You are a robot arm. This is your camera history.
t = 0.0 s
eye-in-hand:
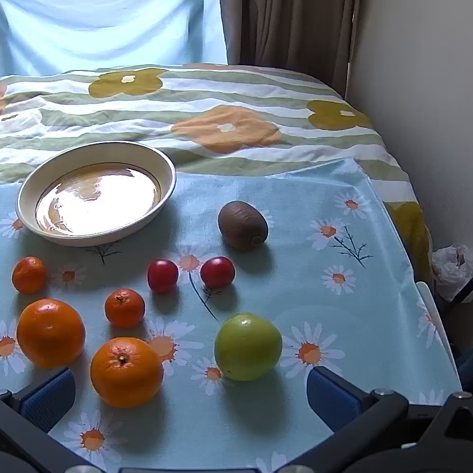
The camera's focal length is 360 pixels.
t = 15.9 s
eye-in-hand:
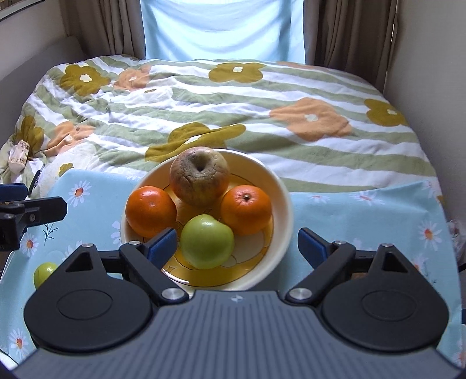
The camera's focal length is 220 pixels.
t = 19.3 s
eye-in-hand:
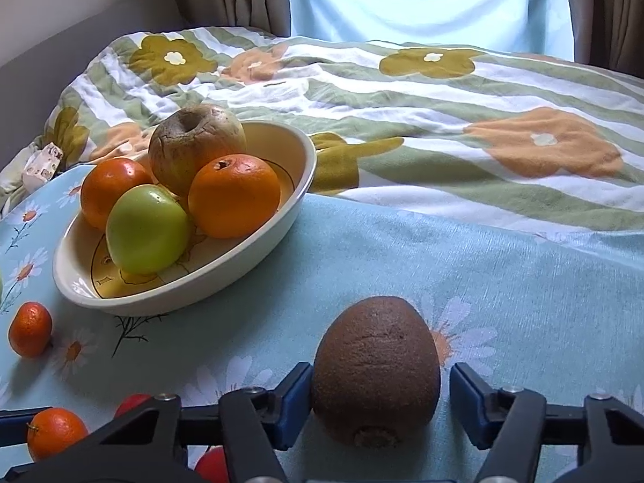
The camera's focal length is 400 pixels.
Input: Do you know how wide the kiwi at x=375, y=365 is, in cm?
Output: 4.1
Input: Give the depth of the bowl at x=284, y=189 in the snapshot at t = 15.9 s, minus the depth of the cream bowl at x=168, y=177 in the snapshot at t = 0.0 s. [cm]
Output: -18.0
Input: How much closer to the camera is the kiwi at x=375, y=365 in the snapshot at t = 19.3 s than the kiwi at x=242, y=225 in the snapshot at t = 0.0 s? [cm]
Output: 25.1
